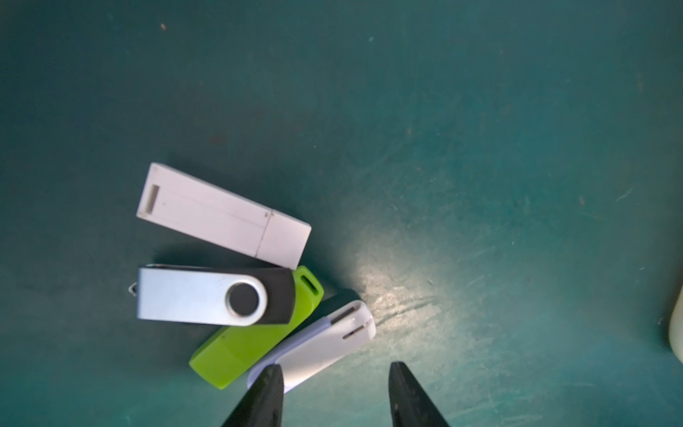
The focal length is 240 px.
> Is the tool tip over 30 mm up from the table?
no
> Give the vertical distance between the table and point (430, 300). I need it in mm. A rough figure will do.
0 mm
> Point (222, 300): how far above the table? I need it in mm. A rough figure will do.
15 mm
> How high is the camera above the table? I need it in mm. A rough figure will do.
95 mm
